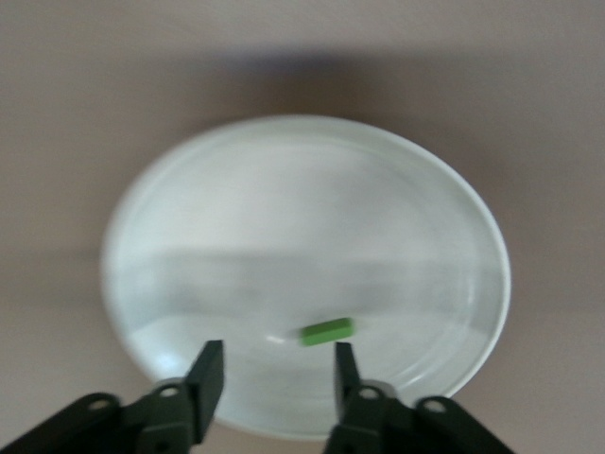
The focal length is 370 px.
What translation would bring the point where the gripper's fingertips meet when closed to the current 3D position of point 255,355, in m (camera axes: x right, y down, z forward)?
(-0.020, 0.018, 0.062)

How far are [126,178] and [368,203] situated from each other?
122mm

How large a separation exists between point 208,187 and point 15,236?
0.399 ft

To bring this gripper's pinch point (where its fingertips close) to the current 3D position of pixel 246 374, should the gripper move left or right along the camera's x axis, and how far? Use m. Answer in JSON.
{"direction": "left", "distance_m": 0.026}

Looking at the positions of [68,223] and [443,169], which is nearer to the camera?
[443,169]

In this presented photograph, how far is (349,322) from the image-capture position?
0.685 ft

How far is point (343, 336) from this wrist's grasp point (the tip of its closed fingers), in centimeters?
5.6

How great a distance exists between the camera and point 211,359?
0.140 metres

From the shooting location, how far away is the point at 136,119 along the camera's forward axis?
6.68 inches

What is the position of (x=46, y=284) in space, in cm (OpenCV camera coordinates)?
(-15.5, 3.3, 21.7)

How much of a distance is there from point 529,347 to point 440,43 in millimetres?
180

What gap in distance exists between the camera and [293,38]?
15.1 centimetres

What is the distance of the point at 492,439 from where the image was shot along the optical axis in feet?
0.308

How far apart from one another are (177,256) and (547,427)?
10.51 inches

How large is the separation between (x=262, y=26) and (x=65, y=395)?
0.919 feet

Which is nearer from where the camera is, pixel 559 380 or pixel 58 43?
pixel 58 43

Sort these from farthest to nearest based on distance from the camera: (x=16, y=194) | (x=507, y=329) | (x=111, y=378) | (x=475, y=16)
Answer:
(x=111, y=378) → (x=507, y=329) → (x=16, y=194) → (x=475, y=16)

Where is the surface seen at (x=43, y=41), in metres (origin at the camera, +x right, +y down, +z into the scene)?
(-0.112, -0.081, 0.156)

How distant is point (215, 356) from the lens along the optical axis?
0.144 metres

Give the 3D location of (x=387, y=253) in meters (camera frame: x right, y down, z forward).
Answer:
(0.043, 0.013, 0.190)

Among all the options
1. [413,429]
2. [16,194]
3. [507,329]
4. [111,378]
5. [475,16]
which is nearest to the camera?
[413,429]

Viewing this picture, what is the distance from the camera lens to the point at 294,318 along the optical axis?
212mm

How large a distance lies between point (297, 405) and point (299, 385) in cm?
1.4

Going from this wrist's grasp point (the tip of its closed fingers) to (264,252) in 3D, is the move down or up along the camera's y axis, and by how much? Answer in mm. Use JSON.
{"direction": "up", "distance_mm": 47}

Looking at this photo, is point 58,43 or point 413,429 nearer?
point 413,429

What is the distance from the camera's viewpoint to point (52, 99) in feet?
0.550

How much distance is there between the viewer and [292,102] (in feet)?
0.533
